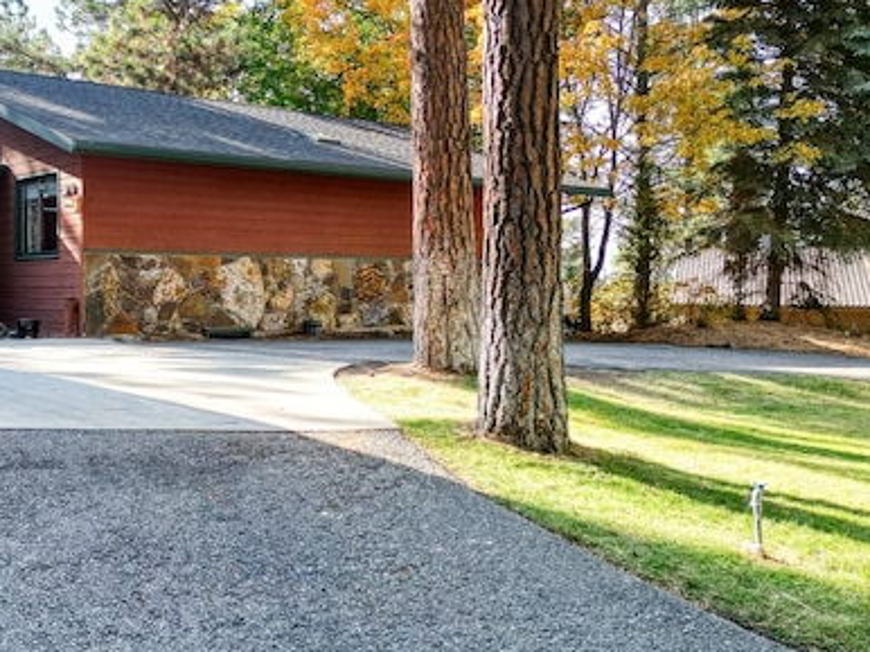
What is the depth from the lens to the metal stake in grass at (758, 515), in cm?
349.4
